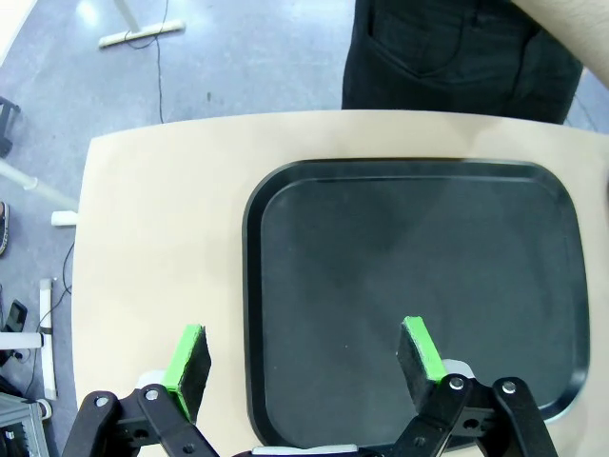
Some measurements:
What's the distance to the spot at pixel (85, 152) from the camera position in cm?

Somewhere near 131cm.

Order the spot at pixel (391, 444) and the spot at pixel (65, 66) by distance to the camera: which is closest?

It looks like the spot at pixel (391, 444) is nearer.

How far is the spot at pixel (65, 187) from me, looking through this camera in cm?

Close to 128cm.

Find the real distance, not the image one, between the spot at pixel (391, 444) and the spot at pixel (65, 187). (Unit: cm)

Roughly 159cm.

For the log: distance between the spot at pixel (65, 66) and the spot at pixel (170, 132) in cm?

186cm

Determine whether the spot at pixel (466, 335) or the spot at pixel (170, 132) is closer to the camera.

The spot at pixel (466, 335), it seems.

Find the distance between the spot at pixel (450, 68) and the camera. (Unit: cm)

About 38cm.

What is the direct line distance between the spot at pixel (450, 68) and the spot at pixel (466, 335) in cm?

The distance is about 32cm.

